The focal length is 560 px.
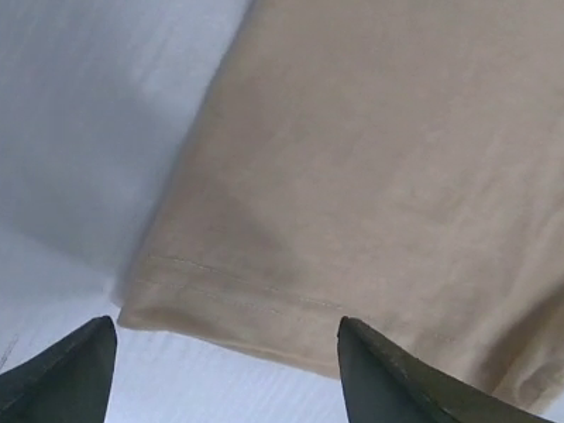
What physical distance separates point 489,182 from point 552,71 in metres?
0.038

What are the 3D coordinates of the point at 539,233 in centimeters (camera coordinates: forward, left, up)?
(20.8, -9.2, -0.8)

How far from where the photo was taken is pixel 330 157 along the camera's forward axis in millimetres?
169

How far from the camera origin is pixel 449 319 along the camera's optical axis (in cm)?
20.7

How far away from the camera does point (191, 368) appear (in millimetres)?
176

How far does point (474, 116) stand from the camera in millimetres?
182

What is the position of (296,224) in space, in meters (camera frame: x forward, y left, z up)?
(0.172, -0.004, -0.004)

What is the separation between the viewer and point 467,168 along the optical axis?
18.7 cm

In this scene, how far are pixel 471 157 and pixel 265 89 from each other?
7.3cm

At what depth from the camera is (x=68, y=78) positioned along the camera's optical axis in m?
0.138

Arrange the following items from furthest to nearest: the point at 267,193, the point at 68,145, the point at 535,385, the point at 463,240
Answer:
the point at 535,385 → the point at 463,240 → the point at 267,193 → the point at 68,145

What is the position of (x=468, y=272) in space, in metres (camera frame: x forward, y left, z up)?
(0.202, -0.066, -0.022)

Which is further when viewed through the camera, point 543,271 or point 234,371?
point 543,271

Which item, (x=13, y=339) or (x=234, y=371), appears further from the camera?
(x=234, y=371)

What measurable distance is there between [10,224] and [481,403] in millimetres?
121

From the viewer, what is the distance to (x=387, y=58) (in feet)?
0.545

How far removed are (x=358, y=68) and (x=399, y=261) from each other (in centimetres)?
6.5

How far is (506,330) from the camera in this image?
0.717 feet

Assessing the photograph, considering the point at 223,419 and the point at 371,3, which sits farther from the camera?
the point at 223,419

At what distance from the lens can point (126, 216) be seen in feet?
0.504

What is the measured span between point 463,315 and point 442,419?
0.136 metres

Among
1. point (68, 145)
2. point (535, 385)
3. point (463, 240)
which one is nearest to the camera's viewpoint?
point (68, 145)
